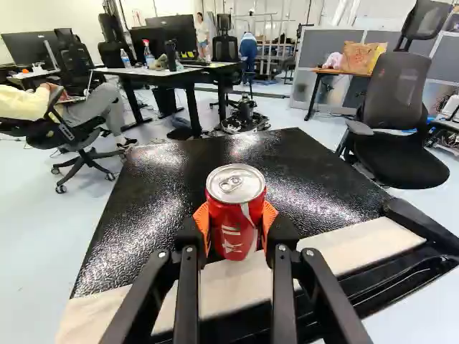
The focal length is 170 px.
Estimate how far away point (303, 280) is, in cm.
11.7
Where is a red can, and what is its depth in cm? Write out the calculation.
Pixel: (234, 185)
Endpoints: (209, 212), (262, 212)
Span in pixels = 262 − 209 = 53 px
True span ≈ 4.8 cm
Distance from the camera = focal length × true span / span in pixels = 170 × 4.8 / 53 = 15.4 cm
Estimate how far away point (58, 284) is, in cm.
88.3
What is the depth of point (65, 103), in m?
1.12
